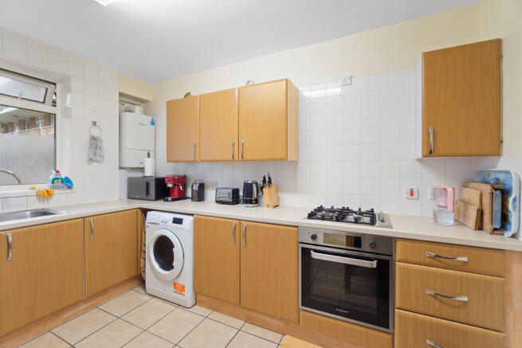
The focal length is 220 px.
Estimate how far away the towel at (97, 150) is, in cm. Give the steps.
Endpoints: (96, 135), (96, 162)
Physical size ≈ 30.3 cm
Apparent size = 162 − 135 = 27 px
Distance = focal length × physical size / apparent size = 220 × 30.3 / 27 = 246.9 cm
